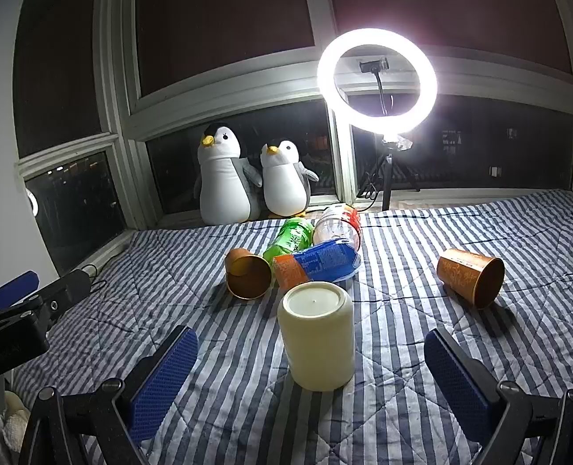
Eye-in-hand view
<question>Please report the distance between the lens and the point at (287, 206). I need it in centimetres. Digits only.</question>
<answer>72.7</answer>
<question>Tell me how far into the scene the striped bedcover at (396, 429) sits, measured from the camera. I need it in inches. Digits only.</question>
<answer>7.3</answer>
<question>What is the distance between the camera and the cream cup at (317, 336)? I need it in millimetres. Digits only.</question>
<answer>221</answer>
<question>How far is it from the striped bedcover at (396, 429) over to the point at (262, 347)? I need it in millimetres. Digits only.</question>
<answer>190</answer>
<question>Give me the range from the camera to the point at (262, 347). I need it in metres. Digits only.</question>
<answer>0.320</answer>
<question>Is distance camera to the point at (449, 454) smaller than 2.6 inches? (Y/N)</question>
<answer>N</answer>
